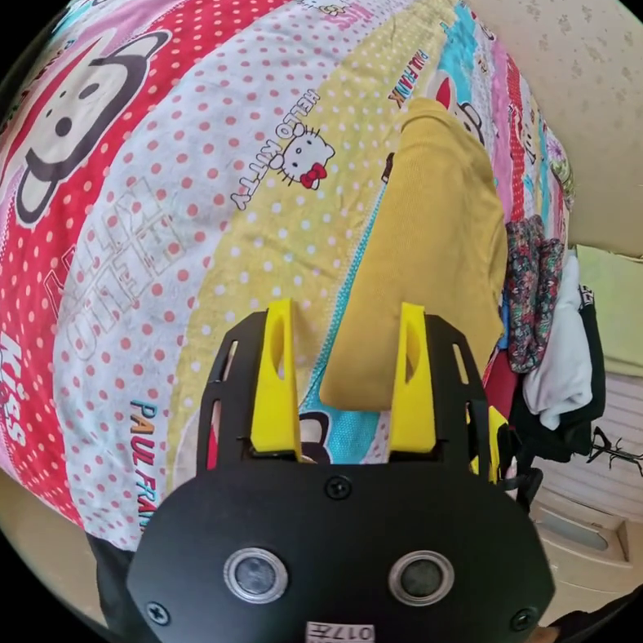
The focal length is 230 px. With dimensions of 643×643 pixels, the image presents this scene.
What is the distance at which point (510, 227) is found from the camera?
1.584 ft

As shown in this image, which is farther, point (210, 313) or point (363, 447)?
point (363, 447)

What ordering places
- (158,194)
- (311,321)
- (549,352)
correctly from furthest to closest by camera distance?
(549,352)
(311,321)
(158,194)

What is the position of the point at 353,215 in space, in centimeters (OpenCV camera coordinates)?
(3.9, -13.6, 27.5)

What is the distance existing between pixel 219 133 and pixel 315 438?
405mm

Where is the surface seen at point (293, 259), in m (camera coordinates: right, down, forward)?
(-0.033, -0.070, 0.255)

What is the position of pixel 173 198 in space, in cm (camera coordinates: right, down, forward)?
(-14.9, -11.6, 18.2)

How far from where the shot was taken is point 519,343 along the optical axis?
541mm

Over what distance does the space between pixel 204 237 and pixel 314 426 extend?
0.276 metres

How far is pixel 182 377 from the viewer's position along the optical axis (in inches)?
8.83

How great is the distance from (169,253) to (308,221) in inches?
6.07

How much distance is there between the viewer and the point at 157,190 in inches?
6.76

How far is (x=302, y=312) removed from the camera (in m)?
0.272

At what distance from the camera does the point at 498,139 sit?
46.9 centimetres

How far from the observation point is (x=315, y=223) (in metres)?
0.256

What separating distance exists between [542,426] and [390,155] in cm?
94.7

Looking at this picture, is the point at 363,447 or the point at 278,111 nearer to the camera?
the point at 278,111

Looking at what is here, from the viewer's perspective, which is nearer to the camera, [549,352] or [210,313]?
[210,313]

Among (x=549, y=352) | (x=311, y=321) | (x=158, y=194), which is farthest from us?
(x=549, y=352)

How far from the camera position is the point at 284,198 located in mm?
235

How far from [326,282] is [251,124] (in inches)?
8.29

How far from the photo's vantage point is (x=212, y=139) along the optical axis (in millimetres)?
182

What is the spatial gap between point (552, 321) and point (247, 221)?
0.820 m
